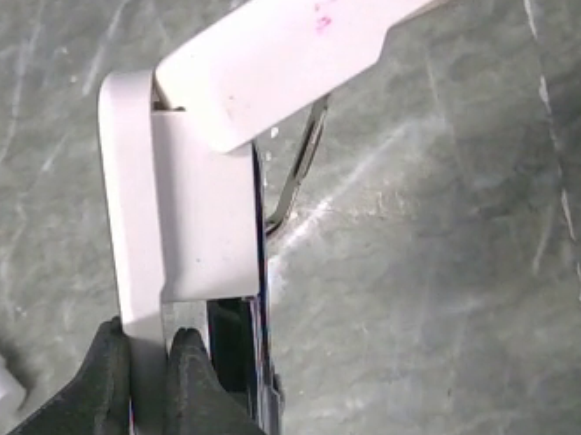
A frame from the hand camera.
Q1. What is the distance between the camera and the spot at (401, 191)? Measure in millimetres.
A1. 270

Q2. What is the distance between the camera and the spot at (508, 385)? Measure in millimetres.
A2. 254

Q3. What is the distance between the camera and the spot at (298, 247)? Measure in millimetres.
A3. 284

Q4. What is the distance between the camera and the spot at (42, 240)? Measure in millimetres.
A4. 334

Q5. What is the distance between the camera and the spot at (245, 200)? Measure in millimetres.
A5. 128

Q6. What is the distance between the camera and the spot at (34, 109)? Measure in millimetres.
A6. 339

